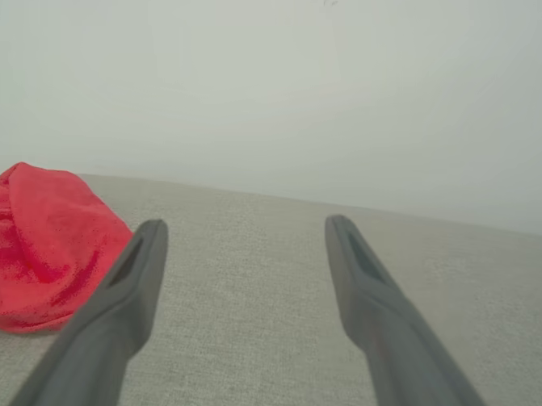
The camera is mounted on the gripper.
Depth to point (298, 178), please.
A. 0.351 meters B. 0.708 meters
B.

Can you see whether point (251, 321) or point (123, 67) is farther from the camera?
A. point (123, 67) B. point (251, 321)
A.

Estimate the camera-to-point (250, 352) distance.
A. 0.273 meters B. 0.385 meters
A.

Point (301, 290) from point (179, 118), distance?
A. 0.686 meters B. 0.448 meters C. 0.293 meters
B.

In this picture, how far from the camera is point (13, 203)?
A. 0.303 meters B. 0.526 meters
A.

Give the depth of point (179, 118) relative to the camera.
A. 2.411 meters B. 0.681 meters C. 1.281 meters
B.

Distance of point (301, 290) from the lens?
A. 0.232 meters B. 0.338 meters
B.

